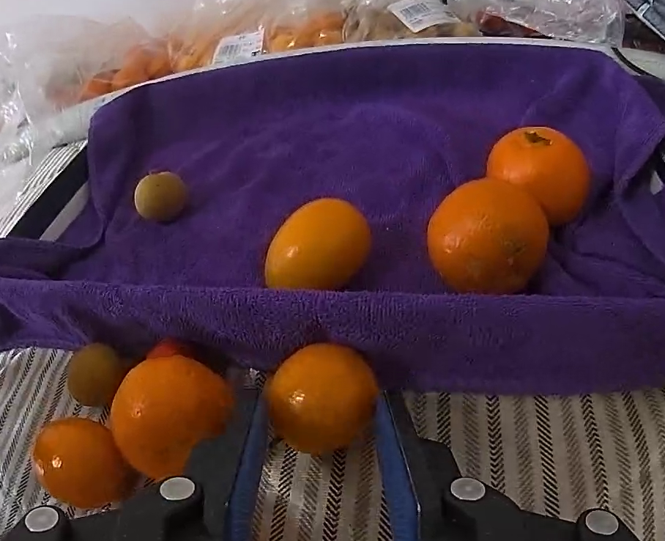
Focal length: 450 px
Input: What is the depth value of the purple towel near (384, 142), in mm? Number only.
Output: 233
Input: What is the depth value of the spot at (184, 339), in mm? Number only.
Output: 146
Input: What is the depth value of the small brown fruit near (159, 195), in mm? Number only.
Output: 214
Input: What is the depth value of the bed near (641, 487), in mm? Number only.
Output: 99
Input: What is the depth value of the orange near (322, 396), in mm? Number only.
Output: 115
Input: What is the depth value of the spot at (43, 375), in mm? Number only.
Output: 174
